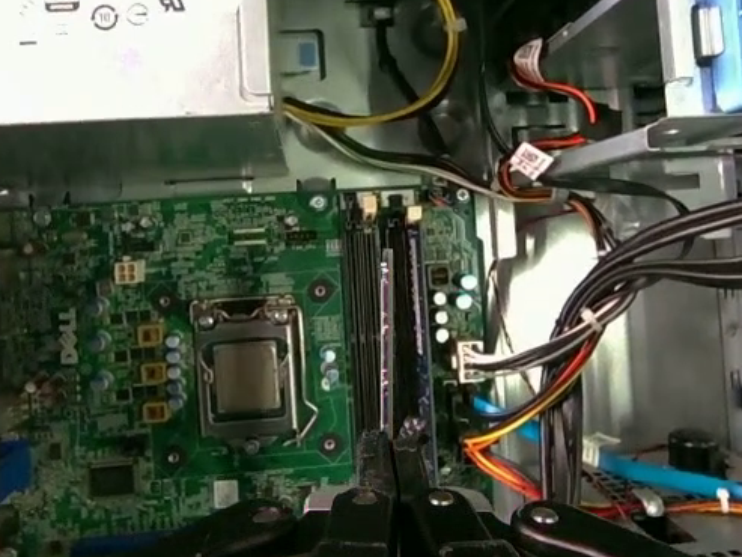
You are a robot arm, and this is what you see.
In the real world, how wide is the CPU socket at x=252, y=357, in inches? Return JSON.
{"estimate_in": 1.9}
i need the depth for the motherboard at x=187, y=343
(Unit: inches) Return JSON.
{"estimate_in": 11.3}
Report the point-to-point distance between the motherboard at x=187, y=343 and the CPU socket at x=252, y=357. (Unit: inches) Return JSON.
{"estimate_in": 1.3}
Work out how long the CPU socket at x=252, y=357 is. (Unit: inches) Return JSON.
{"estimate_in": 2.8}
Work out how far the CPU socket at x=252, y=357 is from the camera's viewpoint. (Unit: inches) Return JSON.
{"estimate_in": 11.2}
